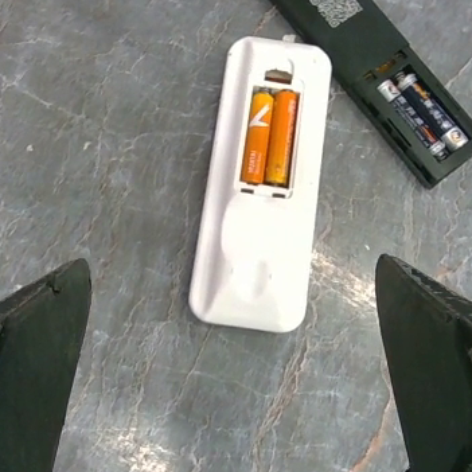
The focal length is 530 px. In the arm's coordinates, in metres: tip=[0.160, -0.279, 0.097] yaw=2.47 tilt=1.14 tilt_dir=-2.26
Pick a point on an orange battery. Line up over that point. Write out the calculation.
Orange battery: pixel (262, 102)
Going straight down, the gripper lands at: (227, 298)
Offset right in the image: about 0.015 m
Offset up in the image: about 0.085 m
Image right, in the arm's axes = (cos(yaw), sin(yaw)) = (cos(2.47), sin(2.47)) = (-0.783, 0.622)
Image up, in the arm's axes = (-sin(yaw), cos(yaw)) = (-0.622, -0.783)
Move = offset right * image right + offset up * image up = 0.015 * (-0.783, 0.622) + 0.085 * (-0.622, -0.783) = (-0.065, -0.057) m
Goal = tip + move = (0.160, -0.279) + (-0.065, -0.057) = (0.095, -0.336) m
Distance to move = sqrt((-0.065)^2 + (-0.057)^2) = 0.086 m
Lined up already (within 0.02 m)? 0.086 >= 0.02, so no
